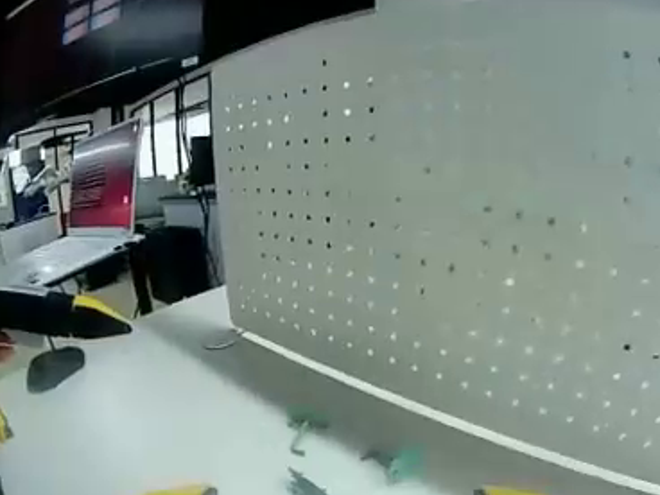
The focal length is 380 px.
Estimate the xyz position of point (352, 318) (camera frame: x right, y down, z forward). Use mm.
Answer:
(23, 71, 376)

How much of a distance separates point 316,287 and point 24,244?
4.25 meters

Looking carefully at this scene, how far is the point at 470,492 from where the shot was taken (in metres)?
0.24

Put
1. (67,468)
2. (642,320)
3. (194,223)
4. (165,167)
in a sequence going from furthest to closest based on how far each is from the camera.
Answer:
(165,167) → (194,223) → (67,468) → (642,320)

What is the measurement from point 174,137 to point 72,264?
172.16 inches

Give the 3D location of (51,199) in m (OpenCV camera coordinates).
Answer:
(-3.471, -0.762, 3.803)

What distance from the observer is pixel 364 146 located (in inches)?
12.78

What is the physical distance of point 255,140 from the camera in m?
0.41

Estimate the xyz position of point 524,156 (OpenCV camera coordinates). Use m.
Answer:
(0.136, -0.069, 0.239)

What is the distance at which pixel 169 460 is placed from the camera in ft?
0.92

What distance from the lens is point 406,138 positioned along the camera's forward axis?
0.977ft

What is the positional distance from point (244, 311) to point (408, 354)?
249mm

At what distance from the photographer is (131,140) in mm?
670

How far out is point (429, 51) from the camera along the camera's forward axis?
0.27 meters

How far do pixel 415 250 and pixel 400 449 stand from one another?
175 millimetres

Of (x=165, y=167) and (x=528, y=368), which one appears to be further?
(x=165, y=167)

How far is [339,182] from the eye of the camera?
35.1 centimetres

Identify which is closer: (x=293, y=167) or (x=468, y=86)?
(x=468, y=86)

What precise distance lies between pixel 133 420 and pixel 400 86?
41.0 cm

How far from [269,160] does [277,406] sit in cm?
26.1

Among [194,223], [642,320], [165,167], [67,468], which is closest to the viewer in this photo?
[642,320]

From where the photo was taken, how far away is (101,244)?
2.224 ft

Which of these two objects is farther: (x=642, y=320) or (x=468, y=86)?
(x=468, y=86)
